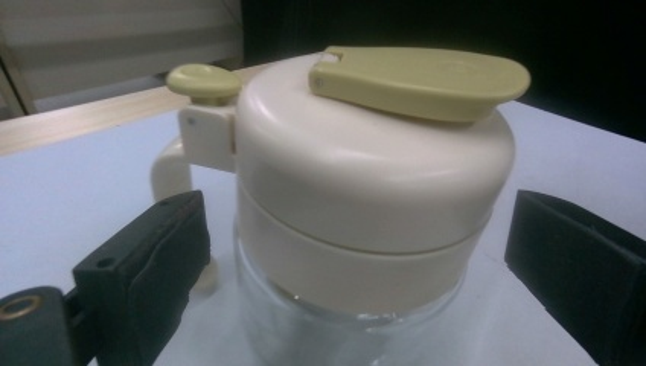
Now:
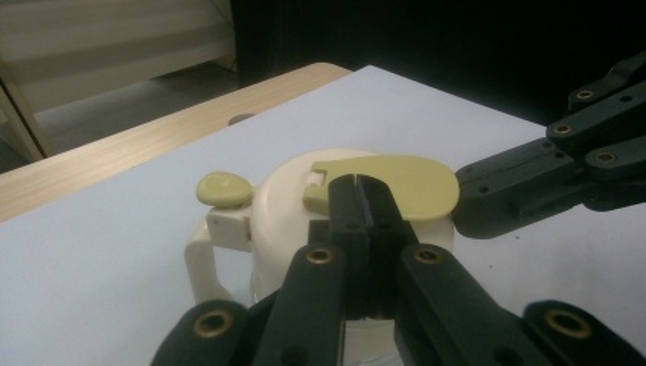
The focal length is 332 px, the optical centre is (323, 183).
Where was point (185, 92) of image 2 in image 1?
hidden
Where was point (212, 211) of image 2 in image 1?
[186, 106]
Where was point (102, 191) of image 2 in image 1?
[79, 146]
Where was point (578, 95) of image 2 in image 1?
moved
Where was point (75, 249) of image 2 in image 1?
[36, 201]
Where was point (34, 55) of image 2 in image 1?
[38, 42]
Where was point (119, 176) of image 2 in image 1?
[100, 133]
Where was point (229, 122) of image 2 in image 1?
hidden
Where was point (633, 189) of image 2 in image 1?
moved
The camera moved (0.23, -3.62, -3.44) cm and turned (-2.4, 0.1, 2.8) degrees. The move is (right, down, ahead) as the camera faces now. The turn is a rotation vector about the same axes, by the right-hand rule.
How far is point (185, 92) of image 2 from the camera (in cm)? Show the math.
In image 1: hidden, so can't triangulate
Estimated depth ≈ 177.6 cm
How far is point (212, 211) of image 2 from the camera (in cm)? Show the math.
In image 1: (186, 106)
Lens distortion: small
Without the rotation = (186, 106) rotated by (2.4, -0.1, -2.8) degrees = (180, 98)
Parallax in y = 98 - 211 = -113 px
Pixels from centre = 98 - 183 = -85 px
Depth = (focal length × move down - pixels from centre × move ahead) / parallax = (332 × (-3.62) - (-85) × (-3.44)) / (-113) = (-1201.84 - 292.4) / (-113) = -1494.24 / (-113) = 13.2 cm
